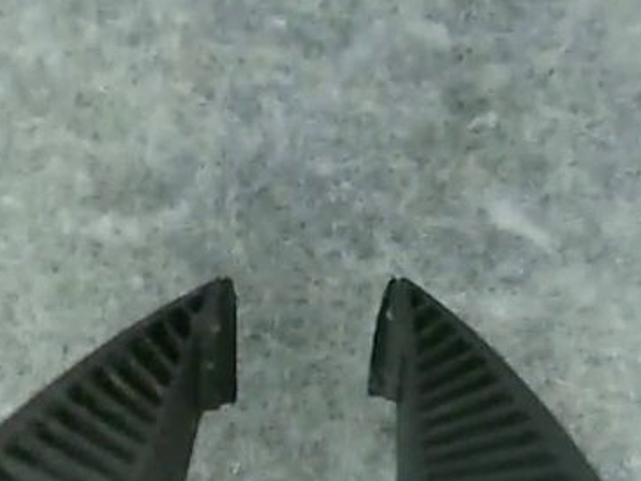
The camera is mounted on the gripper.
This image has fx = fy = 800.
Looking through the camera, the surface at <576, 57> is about 15 cm away.
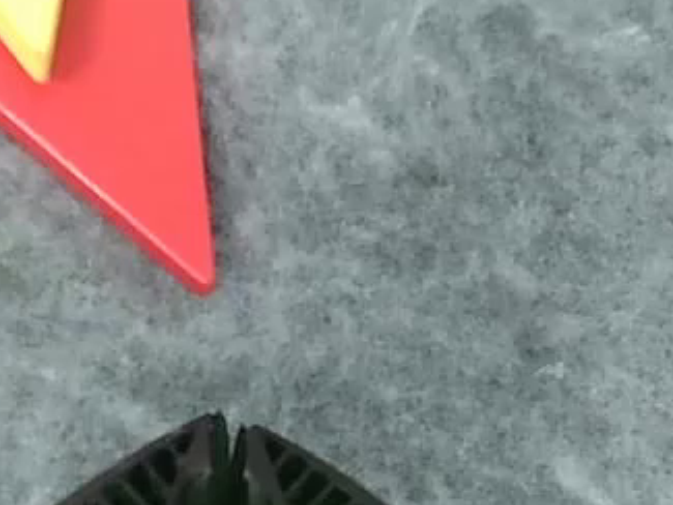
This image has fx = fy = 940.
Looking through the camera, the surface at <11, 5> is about 13 cm away.
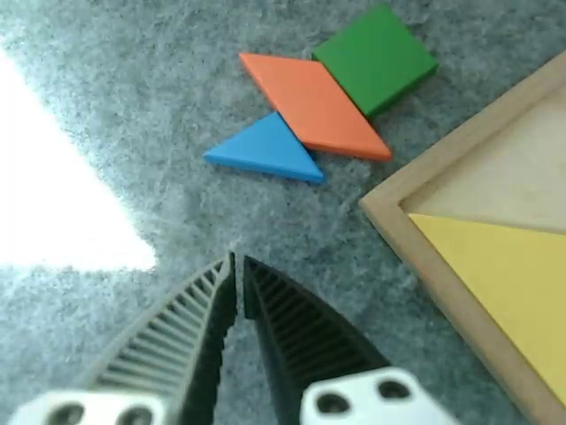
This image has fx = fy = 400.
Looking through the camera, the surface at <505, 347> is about 13 cm away.
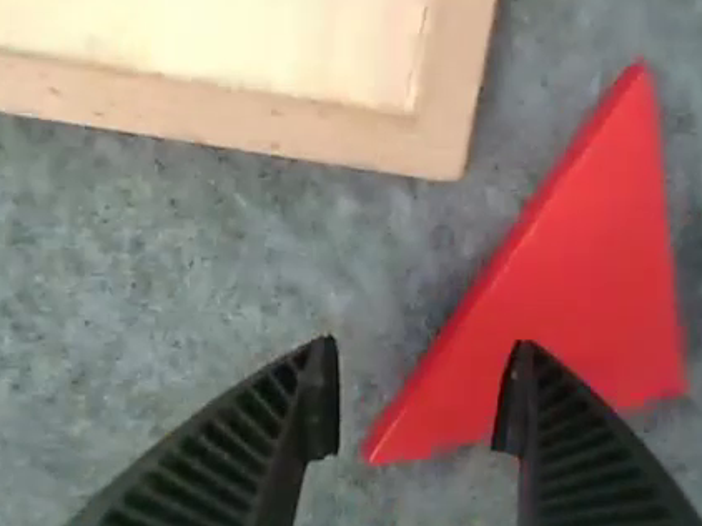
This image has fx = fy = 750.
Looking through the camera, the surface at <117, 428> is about 17 cm away.
